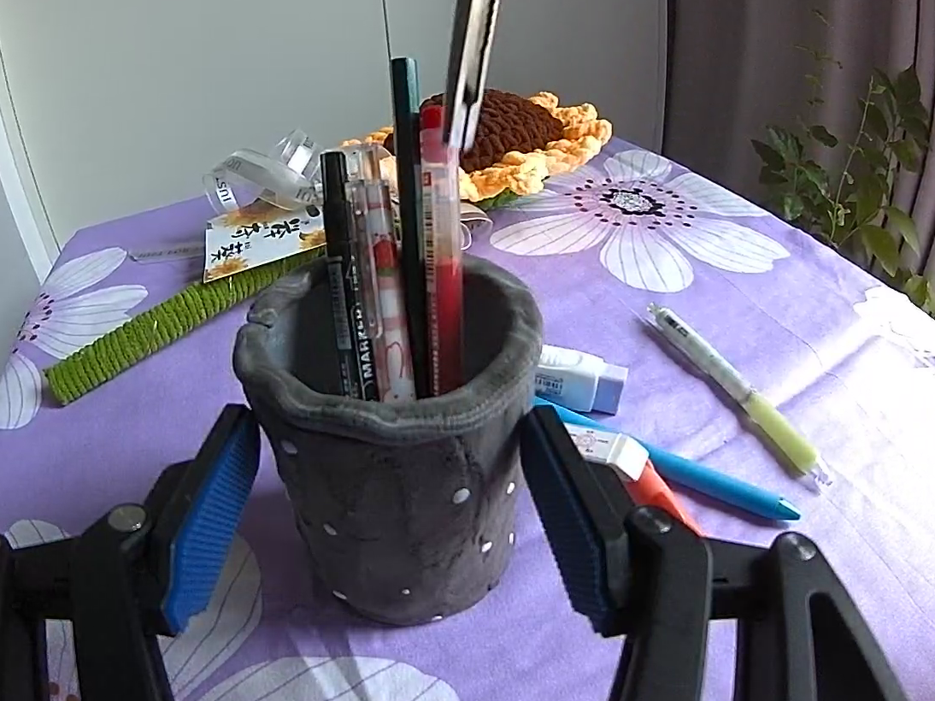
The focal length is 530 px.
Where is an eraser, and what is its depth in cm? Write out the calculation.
Location: (582, 380)
Endpoints: (570, 410), (587, 353)
Apparent size = sqrt((587 - 570)**2 + (410 - 353)**2) = 59 px
True size ~ 2.5 cm
Depth = focal length * true size / apparent size = 530 * 2.5 / 59 = 22.5 cm
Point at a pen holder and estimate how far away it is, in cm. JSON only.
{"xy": [394, 460], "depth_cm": 9.8}
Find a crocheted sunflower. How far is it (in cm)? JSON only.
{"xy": [531, 135], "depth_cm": 34.9}
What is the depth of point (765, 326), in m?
0.24
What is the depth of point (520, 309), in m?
0.12
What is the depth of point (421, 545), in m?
0.12
